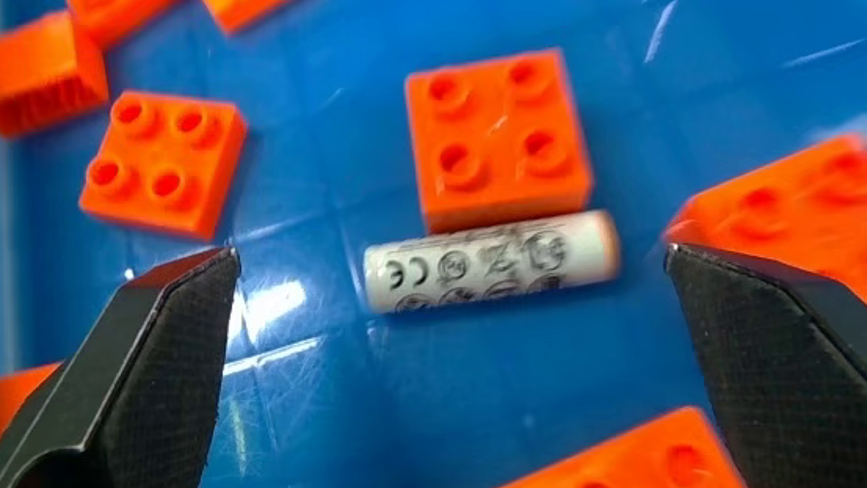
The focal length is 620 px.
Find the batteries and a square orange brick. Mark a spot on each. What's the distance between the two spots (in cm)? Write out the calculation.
Batteries: pixel (489, 264), depth ≈ 12.1 cm
Square orange brick: pixel (499, 135), depth ≈ 12.7 cm
Difference across the image ≈ 2.6 cm
Depth difference = 12.7 − 12.1 = 0.6 cm
Distance = √(difference across the image² + depth difference²) = √(2.6² + 0.6²) = 2.7 cm
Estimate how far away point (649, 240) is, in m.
0.127
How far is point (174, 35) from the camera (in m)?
0.169
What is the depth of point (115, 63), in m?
0.168
